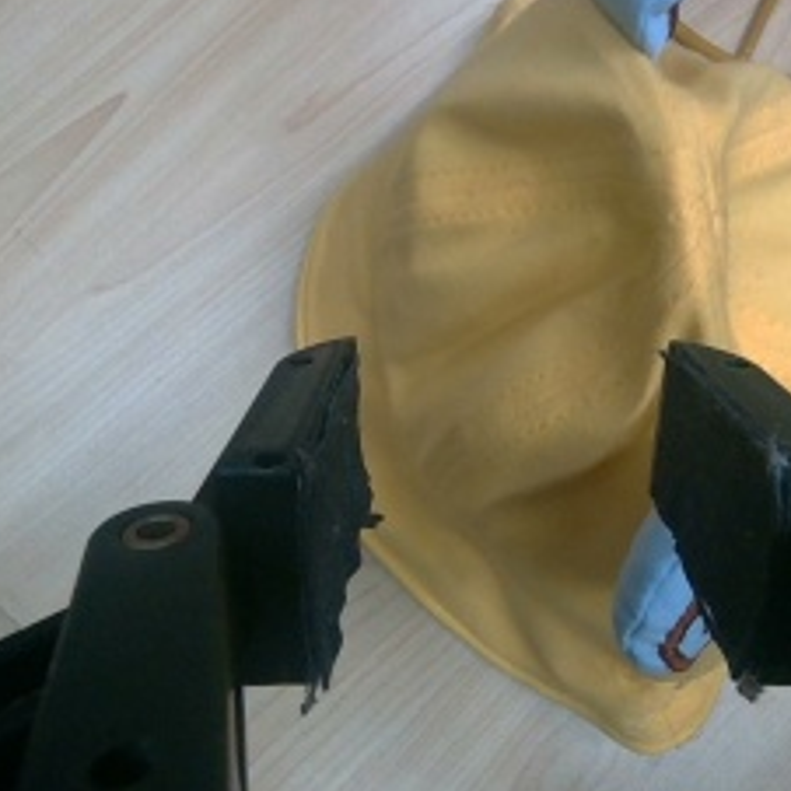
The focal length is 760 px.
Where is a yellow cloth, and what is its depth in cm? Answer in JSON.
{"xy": [596, 215], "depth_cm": 16.2}
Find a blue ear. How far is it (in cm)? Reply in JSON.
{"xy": [628, 1], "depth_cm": 13.6}
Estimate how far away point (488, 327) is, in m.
0.186
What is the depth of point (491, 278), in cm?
18.1
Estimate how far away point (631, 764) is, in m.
0.244
